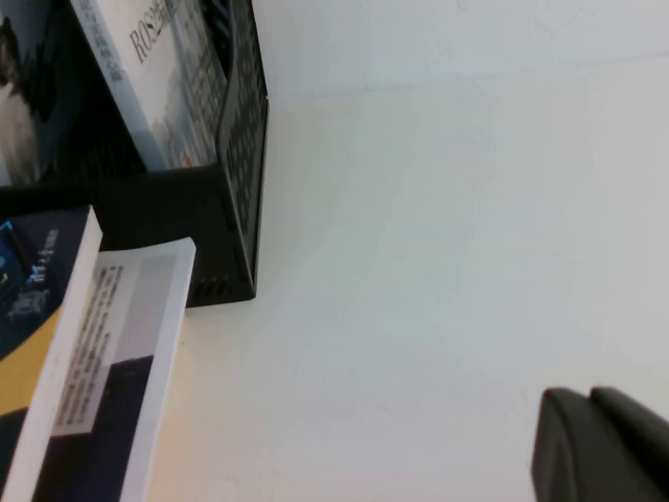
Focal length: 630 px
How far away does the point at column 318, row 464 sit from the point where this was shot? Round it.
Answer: roughly 29 cm
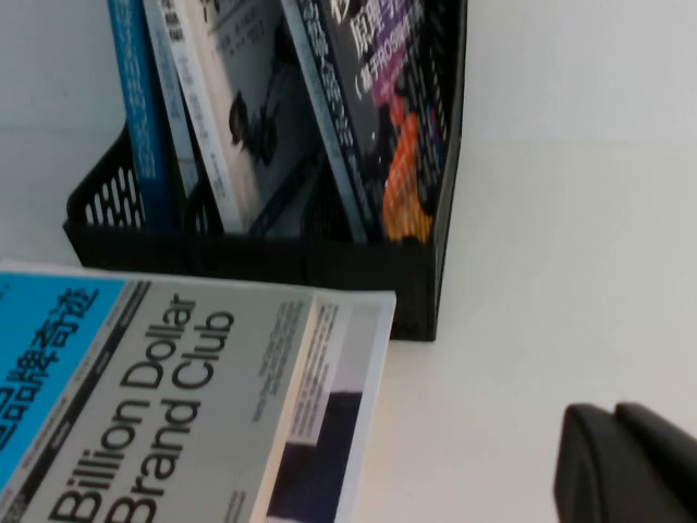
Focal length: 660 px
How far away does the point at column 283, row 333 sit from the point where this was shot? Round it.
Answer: roughly 39 cm
